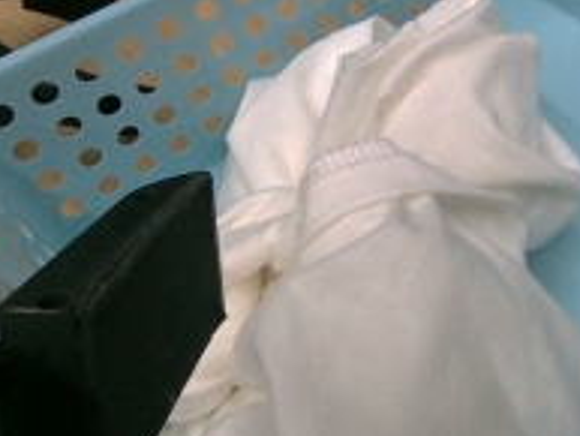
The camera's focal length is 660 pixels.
Distance to pixel column 290, row 16 exceeds distance to pixel column 410, row 233 by how much?
(a) 48 mm
(b) 72 mm
(c) 109 mm
Answer:
c
Which is the more distant of pixel column 187, row 55 and pixel column 452, row 377?
(a) pixel column 452, row 377
(b) pixel column 187, row 55
Answer:
b
Now determine: pixel column 419, row 323 or pixel column 49, row 70, which is farther from the camera?
(a) pixel column 49, row 70
(b) pixel column 419, row 323
Answer:
a
Let me check the distance from pixel column 410, row 233 to pixel column 187, row 55.
(a) 132 mm
(b) 49 mm
(c) 81 mm
(d) 30 mm
Answer:
a
